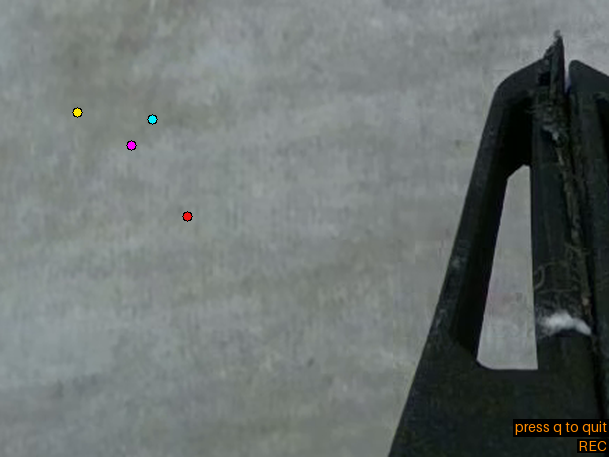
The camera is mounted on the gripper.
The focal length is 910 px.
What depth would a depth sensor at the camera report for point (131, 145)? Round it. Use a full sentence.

Seen from the camera, point (131, 145) lies at a depth of 30 in.

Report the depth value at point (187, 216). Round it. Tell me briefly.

The picture puts point (187, 216) at a depth of 29 in.

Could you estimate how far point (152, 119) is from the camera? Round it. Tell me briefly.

The z-distance from the camera to point (152, 119) is 30 in.

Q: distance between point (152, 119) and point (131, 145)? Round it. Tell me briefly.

Point (152, 119) and point (131, 145) sit about 1 in from each other.

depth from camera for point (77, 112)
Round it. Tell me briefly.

The camera depth at point (77, 112) is 31 in.

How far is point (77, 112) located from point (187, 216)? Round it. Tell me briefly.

The estimated distance from point (187, 216) to point (77, 112) is 5 in.

